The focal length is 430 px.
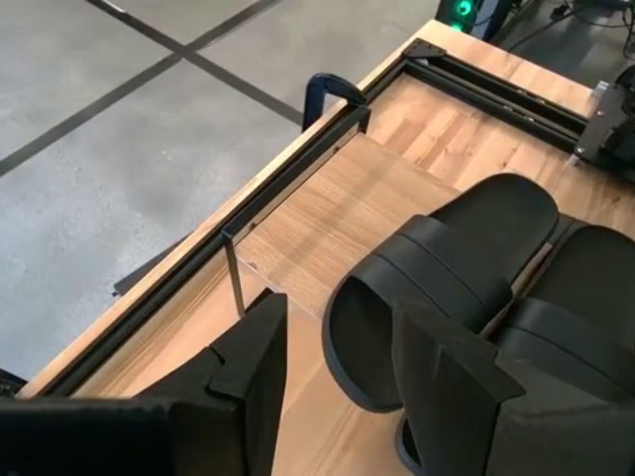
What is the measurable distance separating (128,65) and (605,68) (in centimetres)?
239.4

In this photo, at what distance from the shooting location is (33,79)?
199.4 centimetres

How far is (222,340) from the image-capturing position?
7.6 cm

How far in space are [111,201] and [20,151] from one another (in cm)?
50.3

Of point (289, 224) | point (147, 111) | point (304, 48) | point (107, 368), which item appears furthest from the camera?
point (304, 48)

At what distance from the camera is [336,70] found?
2.192 m

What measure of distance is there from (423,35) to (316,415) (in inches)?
28.62

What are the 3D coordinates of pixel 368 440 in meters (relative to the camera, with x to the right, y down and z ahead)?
(0.051, 0.206, 0.431)

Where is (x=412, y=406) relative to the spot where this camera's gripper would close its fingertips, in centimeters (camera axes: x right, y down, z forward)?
(1.2, 1.5, -2.0)

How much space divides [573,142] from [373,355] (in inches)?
22.33

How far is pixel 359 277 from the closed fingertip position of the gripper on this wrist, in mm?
213

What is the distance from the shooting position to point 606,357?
0.269m

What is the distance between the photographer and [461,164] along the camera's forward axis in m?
0.655

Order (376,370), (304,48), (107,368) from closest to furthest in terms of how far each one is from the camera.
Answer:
(376,370) → (107,368) → (304,48)

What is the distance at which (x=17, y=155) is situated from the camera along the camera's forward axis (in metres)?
1.732

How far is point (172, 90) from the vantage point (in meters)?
2.028

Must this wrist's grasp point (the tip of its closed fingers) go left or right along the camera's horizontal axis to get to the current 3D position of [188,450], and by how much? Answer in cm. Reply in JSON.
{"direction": "left", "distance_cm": 1.9}

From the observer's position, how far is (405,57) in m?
0.767

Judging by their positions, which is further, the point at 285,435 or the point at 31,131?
the point at 31,131

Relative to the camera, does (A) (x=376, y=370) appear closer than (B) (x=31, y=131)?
Yes

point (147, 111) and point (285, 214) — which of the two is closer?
point (285, 214)

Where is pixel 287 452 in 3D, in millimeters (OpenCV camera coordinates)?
(-30, 213, 419)

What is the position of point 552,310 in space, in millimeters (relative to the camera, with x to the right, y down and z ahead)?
(155, 48, 284)

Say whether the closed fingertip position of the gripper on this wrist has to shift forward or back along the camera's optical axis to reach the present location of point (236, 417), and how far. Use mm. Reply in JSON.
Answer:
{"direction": "back", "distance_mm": 56}

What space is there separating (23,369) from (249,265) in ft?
4.233

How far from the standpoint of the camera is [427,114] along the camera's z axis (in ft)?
2.334

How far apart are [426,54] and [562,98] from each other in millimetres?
249
